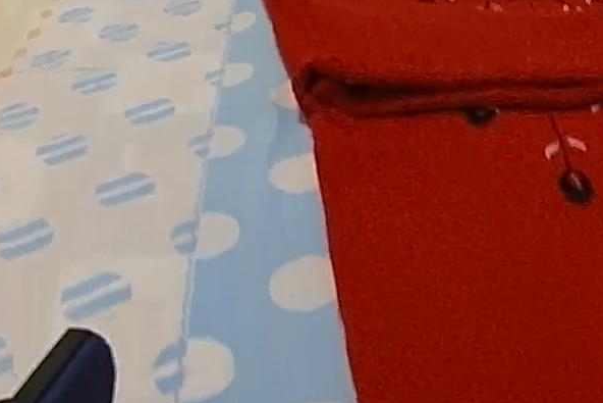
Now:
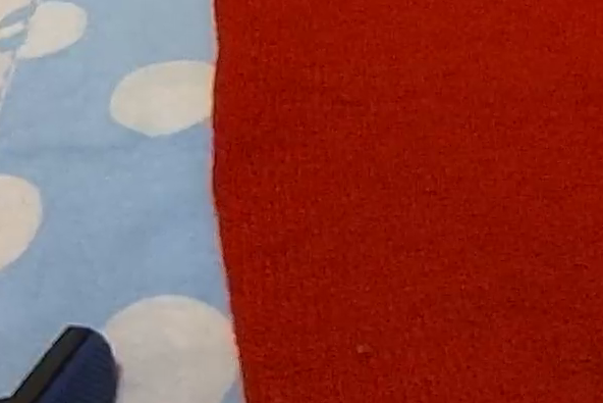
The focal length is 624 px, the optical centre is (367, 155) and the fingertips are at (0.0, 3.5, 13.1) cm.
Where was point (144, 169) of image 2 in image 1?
out of view
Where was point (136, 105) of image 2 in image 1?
out of view
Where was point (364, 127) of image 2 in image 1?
out of view
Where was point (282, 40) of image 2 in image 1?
[405, 380]
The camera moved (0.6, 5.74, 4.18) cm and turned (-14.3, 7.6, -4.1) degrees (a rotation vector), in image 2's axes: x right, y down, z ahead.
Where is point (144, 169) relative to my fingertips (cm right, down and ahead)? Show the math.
Match in image 1: out of view, so can't triangulate
Depth by eye: about 14.2 cm
Right of the camera: about -5.3 cm
Down from the camera: about 0.3 cm
From the fingertips = (right, down, depth) - fingertips = (-5.3, 0.3, 14.2) - (0.0, 3.5, 13.1) = (-5.3, -3.2, 1.1) cm
If I closed now, would that point be between the fingertips? no
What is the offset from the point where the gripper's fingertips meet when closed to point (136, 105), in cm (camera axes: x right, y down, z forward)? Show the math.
Match in image 1: out of view, so can't triangulate
Depth by eye: about 15.5 cm
Right of the camera: about -6.0 cm
Down from the camera: about -1.3 cm
From the fingertips = (right, down, depth) - fingertips = (-6.0, -1.3, 15.5) - (0.0, 3.5, 13.1) = (-6.0, -4.8, 2.4) cm
If I closed now, would that point be between the fingertips? no
